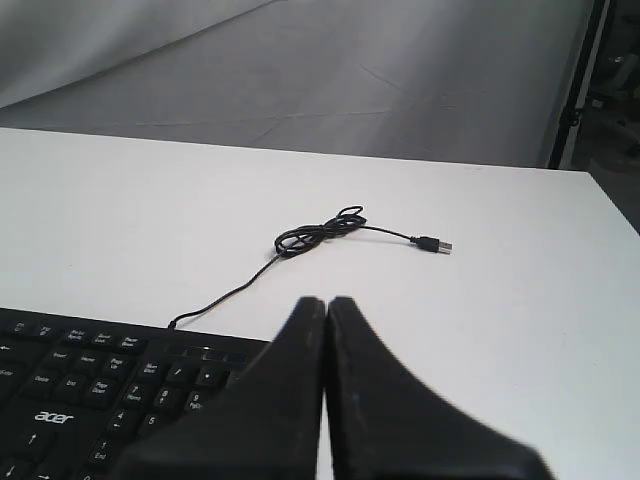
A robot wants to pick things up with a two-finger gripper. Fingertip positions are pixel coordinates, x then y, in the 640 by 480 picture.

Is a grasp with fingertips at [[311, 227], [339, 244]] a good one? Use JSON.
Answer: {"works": true}

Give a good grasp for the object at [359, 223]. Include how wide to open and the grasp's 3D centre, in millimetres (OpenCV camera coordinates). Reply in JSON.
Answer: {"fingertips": [[300, 224], [348, 246]], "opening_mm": 62, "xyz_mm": [5, 15, 491]}

